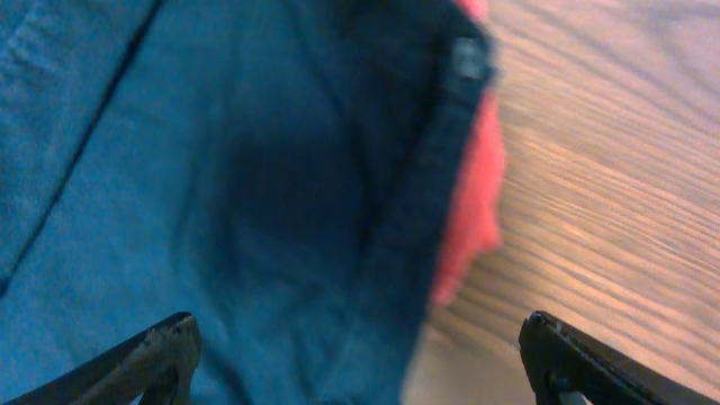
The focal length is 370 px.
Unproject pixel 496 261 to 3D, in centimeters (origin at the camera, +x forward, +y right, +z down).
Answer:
(23.0, 8.4, 3.7)

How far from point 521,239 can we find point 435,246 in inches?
3.42

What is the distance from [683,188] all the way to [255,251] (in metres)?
0.283

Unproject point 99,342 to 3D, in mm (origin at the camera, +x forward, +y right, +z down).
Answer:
(154, -112, 59)

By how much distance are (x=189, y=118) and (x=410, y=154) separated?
0.102m

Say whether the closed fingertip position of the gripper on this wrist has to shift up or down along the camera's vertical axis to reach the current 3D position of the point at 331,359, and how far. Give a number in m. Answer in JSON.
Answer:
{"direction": "down", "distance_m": 0.034}

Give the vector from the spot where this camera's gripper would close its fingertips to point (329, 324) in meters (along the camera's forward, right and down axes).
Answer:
(0.064, -0.014, 0.019)

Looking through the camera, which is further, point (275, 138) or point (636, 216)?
point (636, 216)

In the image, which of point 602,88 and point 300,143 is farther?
point 602,88

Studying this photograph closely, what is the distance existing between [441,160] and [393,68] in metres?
0.048

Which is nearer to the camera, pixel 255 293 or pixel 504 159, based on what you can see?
pixel 255 293

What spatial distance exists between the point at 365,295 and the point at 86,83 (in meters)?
0.156

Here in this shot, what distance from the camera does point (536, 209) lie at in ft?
0.773

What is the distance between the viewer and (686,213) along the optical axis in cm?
24.7

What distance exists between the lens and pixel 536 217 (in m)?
0.235

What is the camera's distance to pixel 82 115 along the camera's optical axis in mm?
160

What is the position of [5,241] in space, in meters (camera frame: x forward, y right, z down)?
(0.154, -0.152, 0.016)

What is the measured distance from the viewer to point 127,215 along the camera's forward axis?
15.9 centimetres

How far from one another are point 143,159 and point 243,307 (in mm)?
80

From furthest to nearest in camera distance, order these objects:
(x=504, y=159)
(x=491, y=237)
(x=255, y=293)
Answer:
(x=504, y=159) → (x=491, y=237) → (x=255, y=293)

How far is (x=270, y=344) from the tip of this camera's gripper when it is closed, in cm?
7.4

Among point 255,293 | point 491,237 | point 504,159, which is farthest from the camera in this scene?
point 504,159

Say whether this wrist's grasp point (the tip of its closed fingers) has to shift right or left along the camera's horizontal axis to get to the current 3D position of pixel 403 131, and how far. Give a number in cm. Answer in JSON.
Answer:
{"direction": "right", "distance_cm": 1.9}

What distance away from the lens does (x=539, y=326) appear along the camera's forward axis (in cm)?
8.9

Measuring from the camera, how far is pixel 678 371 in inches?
9.31

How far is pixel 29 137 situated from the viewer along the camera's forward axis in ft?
0.517

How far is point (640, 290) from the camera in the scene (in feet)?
0.783
